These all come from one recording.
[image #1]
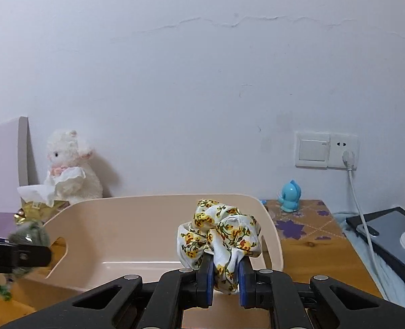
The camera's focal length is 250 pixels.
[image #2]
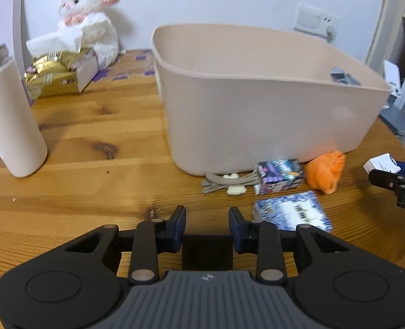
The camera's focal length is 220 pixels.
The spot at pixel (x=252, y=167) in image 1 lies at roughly 60.7cm from the camera.
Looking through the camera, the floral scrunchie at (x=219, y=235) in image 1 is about 13.1cm away.
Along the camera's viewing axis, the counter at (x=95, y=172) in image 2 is 22.3cm out.
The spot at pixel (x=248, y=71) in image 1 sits 55.0cm from the camera.
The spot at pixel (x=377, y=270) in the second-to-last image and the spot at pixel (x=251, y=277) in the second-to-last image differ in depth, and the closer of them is the spot at pixel (x=251, y=277) in the second-to-last image.
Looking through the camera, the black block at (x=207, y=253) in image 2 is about 12.0cm away.
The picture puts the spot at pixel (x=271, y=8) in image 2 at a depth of 47.9cm.
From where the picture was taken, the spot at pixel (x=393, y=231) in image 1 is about 45.5cm away.
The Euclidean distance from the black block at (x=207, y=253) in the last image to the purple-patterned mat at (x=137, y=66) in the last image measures 42.5cm.
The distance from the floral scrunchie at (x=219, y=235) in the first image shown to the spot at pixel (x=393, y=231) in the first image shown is 56.0cm.
